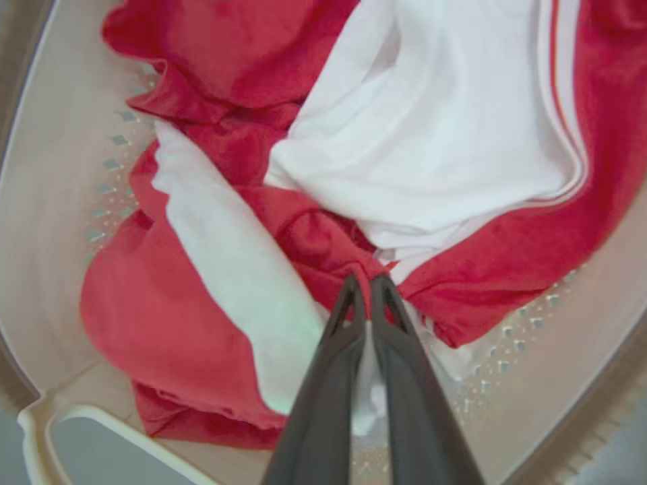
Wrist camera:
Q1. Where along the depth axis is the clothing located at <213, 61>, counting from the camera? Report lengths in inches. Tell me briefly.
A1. From where the picture was taken, the clothing located at <213, 61> is about 5.9 inches away.

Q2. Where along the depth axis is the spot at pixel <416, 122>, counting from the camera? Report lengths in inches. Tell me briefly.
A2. From where the picture was taken, the spot at pixel <416, 122> is about 4.7 inches away.

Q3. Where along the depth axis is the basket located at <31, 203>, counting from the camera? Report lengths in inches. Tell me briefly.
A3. From where the picture was taken, the basket located at <31, 203> is about 6.1 inches away.

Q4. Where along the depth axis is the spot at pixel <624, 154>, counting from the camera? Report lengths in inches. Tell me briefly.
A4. From where the picture was taken, the spot at pixel <624, 154> is about 4.3 inches away.

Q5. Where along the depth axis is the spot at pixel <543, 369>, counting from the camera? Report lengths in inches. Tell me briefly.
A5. From where the picture was taken, the spot at pixel <543, 369> is about 4.6 inches away.

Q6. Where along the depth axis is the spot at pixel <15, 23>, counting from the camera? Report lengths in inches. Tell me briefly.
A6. From where the picture was taken, the spot at pixel <15, 23> is about 4.8 inches away.

